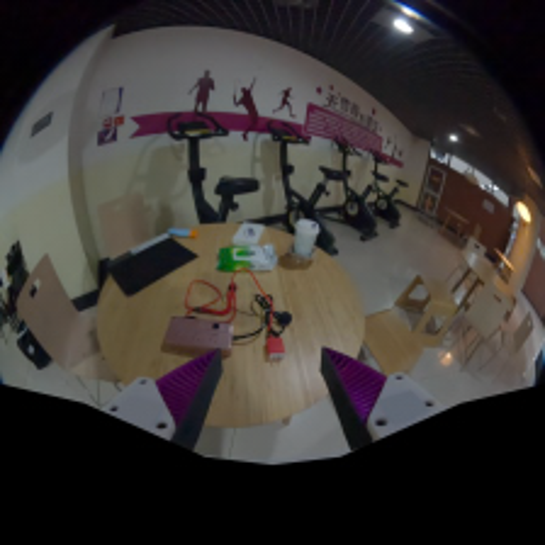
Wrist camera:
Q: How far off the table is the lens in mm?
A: 443 millimetres
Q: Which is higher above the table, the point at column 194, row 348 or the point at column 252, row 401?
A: The point at column 194, row 348
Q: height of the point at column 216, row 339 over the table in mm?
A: 30 millimetres
